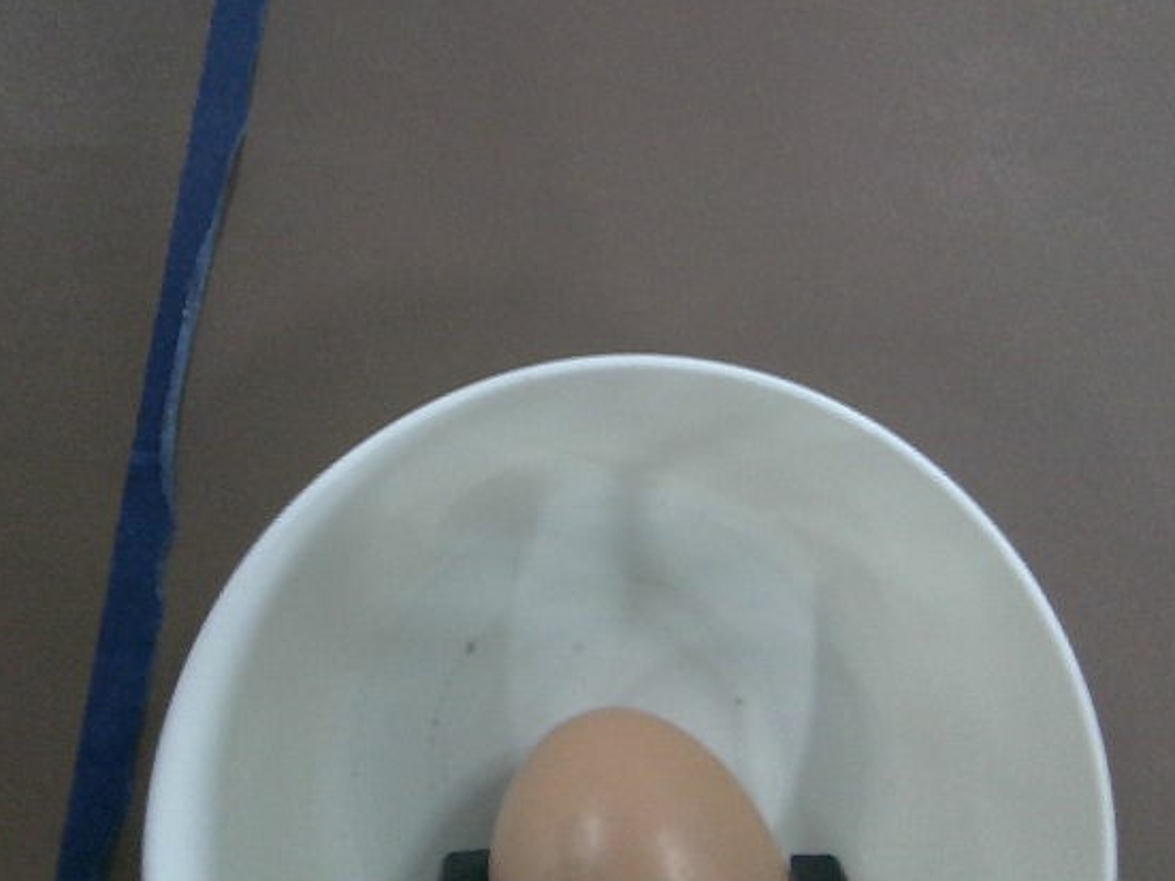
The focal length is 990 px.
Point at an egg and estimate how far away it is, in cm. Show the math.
Position in the image: (621, 796)
Opposite edges: (506, 794), (745, 794)
Size in pixels = 745 − 506 = 239 px
True size ≈ 3.8 cm
Depth = focal length × true size / size in pixels = 990 × 3.8 / 239 = 15.7 cm
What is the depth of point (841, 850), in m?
0.165
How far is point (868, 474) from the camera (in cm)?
15.7
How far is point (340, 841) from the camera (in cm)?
15.8
